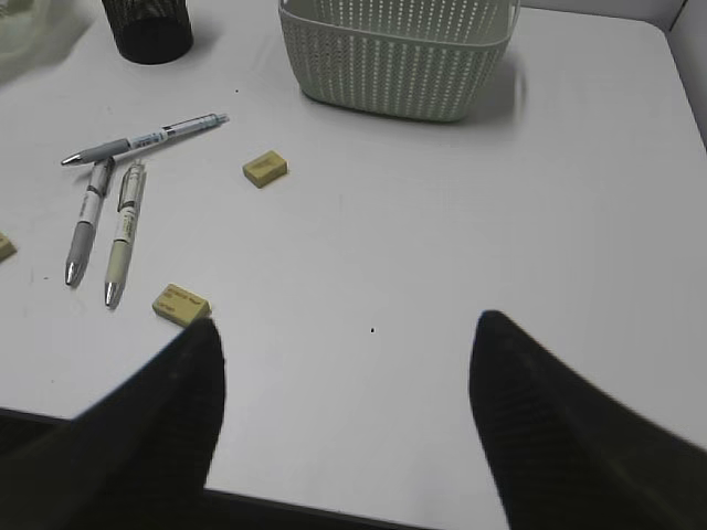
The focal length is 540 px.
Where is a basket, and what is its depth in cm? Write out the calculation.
Pixel: (398, 55)
Endpoints: (289, 61), (498, 61)
Span in pixels = 498 − 289 = 209 px
Physical span ≈ 18.4 cm
Depth = focal length × physical span / span in pixels = 540 × 18.4 / 209 = 47.5 cm
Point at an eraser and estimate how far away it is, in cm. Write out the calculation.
Pixel: (181, 303)
Endpoints: (174, 322), (189, 291)
Span in pixels = √((189 − 174)² + (322 − 291)²) = 34 px
Physical span ≈ 2.3 cm
Depth = focal length × physical span / span in pixels = 540 × 2.3 / 34 = 36.5 cm
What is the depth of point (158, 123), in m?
0.50
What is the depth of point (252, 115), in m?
0.51
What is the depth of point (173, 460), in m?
0.09
